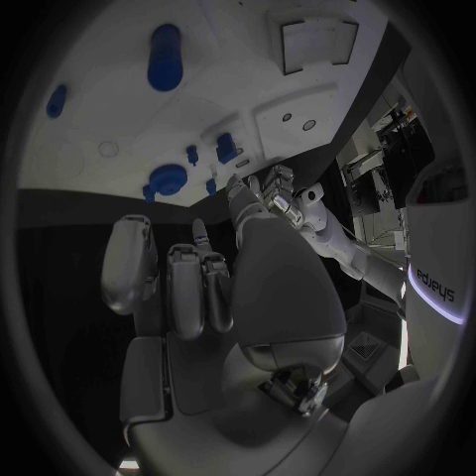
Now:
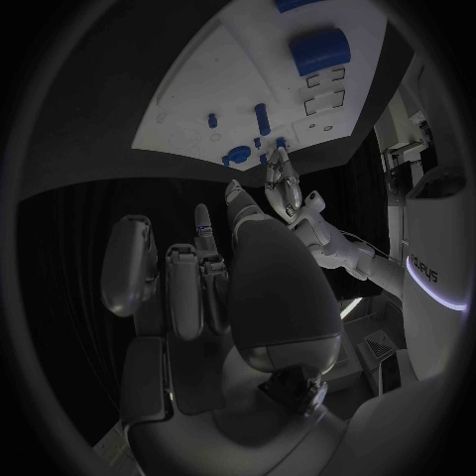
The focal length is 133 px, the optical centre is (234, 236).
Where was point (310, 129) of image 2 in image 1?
[284, 123]
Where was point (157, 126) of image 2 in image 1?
out of view
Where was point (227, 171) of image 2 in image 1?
[164, 209]
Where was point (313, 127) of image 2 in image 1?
[289, 120]
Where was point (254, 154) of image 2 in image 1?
[194, 179]
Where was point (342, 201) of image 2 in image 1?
hidden
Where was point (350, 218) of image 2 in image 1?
hidden
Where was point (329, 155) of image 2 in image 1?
[299, 174]
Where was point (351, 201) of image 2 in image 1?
hidden
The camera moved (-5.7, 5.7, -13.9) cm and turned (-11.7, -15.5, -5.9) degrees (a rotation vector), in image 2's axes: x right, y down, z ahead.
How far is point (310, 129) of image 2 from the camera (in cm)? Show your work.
Match in image 1: (284, 123)
Lens distortion: too large to triangulate
Estimated depth ≈ 24.0 cm
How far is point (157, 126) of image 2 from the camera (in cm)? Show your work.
Match in image 1: out of view, so can't triangulate
Estimated depth ≈ 16.0 cm
